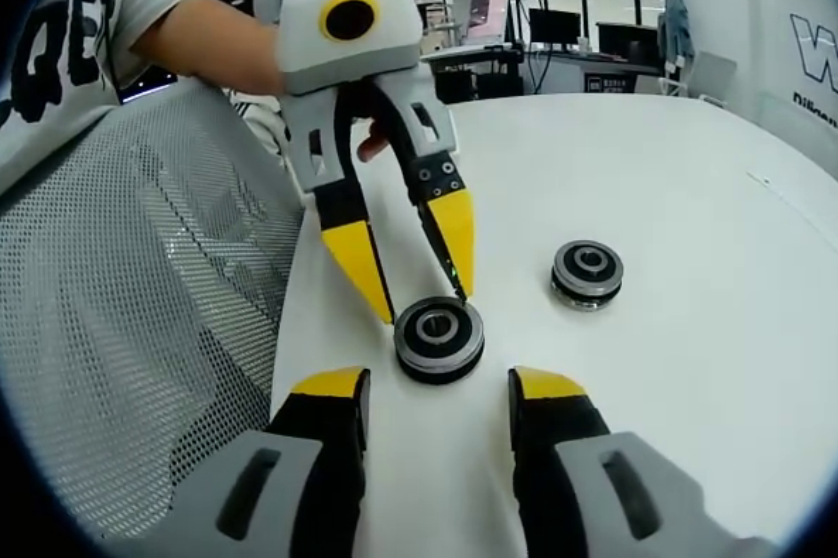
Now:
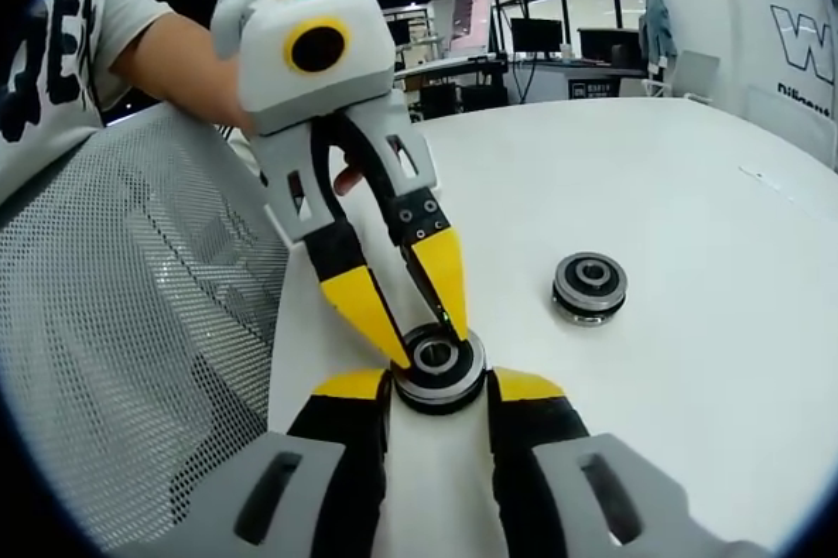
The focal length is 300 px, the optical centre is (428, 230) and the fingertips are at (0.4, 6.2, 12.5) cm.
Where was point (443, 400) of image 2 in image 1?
[442, 369]
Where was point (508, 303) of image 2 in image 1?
[509, 285]
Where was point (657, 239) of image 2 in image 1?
[658, 233]
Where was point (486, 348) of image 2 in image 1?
[484, 323]
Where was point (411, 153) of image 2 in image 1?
[434, 120]
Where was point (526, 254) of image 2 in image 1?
[529, 238]
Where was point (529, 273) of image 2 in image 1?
[530, 257]
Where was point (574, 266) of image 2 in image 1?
[573, 252]
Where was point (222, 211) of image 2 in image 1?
[235, 187]
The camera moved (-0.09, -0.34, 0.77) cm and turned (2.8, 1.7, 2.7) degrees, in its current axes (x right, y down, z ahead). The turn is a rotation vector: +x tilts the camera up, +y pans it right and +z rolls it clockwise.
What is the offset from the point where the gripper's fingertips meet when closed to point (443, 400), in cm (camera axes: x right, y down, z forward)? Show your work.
Same point in image 1: (442, 369)
Lens distortion: too large to triangulate
Depth ≈ 10.6 cm
Right of the camera ≈ 0.6 cm
Down from the camera ≈ 6.8 cm
Offset = (right, down, depth) − fingertips = (0.6, 6.8, 10.6) − (0.4, 6.2, 12.5) = (0.2, 0.6, -1.9) cm
Would closing now pinch that exact spot? yes
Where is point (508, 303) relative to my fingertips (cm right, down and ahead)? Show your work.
Same point in image 1: (509, 285)
Lens distortion: small
Corrected for the turn = (509, 285) rotated by (-2.8, -1.7, -2.7) degrees = (503, 296)
Disparity in y = 296 − 303 = -7 px, too small to triangulate
Depth ≈ 16.3 cm
Right of the camera ≈ 4.5 cm
Down from the camera ≈ 4.1 cm
Offset = (right, down, depth) − fingertips = (4.5, 4.1, 16.3) − (0.4, 6.2, 12.5) = (4.1, -2.1, 3.8) cm
Would closing now pinch that exact spot? no
